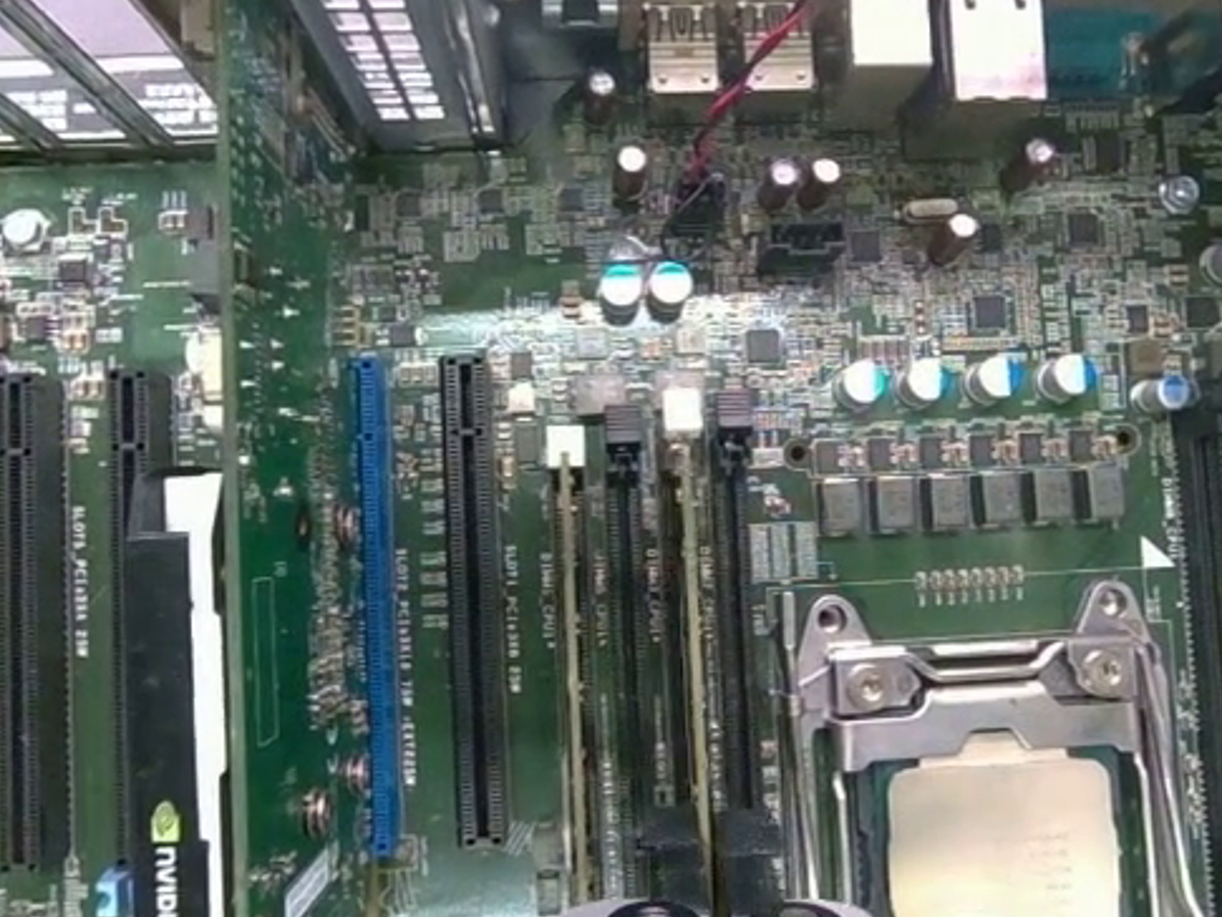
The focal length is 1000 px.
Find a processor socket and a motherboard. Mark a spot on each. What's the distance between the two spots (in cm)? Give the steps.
Processor socket: pixel (991, 820), depth ~ 18.5 cm
Motherboard: pixel (973, 233), depth ~ 18.9 cm
Difference in the image plane ~ 11.0 cm
Depth difference = 18.9 - 18.5 = 0.4 cm
Total distance = sqrt(difference in the image plane**2 + depth difference**2) = sqrt(11.0**2 + 0.4**2) = 11.0 cm
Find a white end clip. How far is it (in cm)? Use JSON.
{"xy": [681, 409], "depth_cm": 17.6}
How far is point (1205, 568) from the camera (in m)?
0.19
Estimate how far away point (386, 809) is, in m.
0.18
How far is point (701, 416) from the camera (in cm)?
17.7
